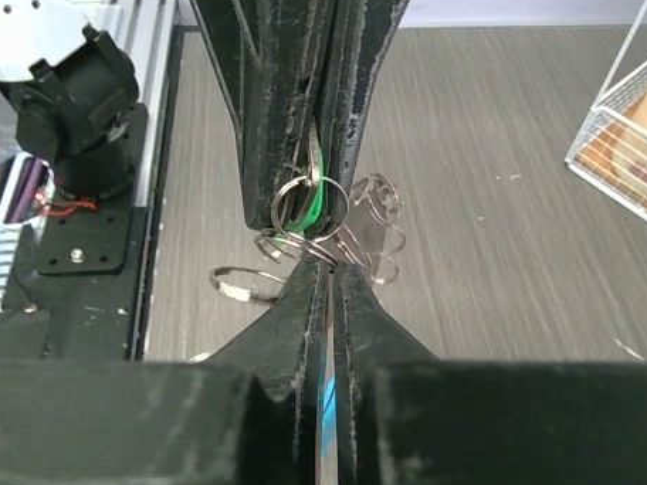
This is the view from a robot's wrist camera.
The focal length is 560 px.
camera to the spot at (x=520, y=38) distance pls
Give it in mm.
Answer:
657
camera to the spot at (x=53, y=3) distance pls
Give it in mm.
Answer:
367
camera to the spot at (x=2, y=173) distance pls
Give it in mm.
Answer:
516
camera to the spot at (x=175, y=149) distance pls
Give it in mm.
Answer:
539
